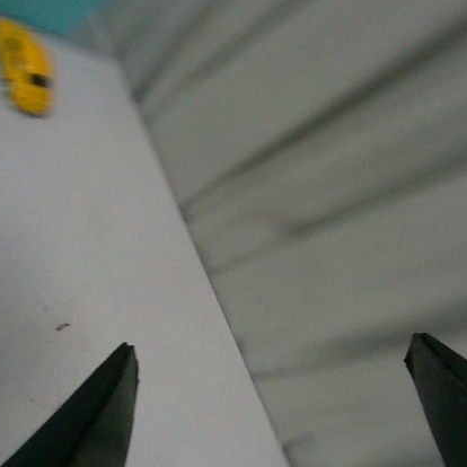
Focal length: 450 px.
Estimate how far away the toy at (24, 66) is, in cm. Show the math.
Actual size ≈ 8.9 cm
Edge pixels: (9, 20), (41, 116)
Apparent size = √((41 - 9)² + (116 - 20)²) = 101 px
Depth = focal length × actual size / apparent size = 450 × 8.9 / 101 = 39.7 cm
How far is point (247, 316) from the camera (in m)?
0.526
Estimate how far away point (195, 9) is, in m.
0.486
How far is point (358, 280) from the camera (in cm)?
43.4
